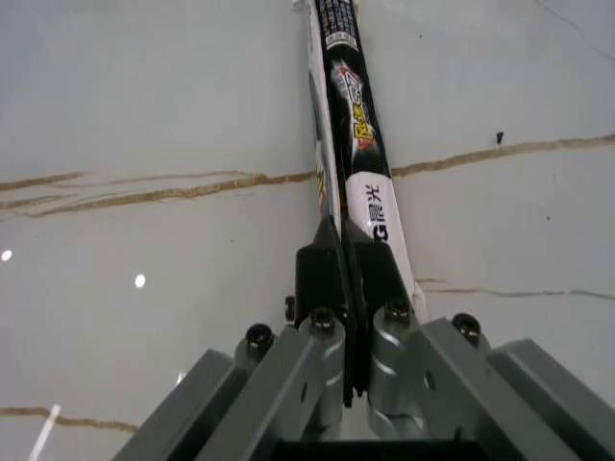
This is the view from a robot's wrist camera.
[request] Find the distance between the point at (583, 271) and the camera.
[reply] 13.1 centimeters
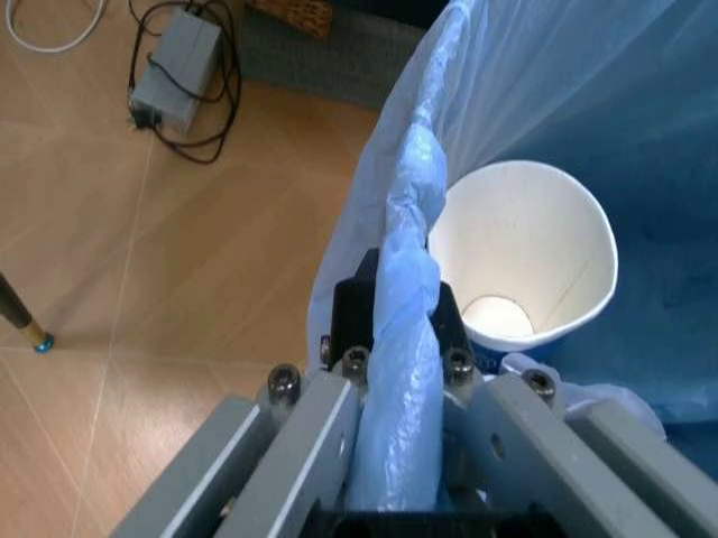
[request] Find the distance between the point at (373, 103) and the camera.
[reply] 108.8 centimeters
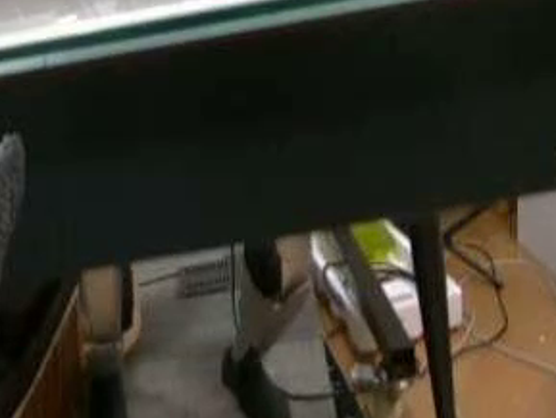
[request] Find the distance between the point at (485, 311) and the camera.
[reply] 169.9 centimeters
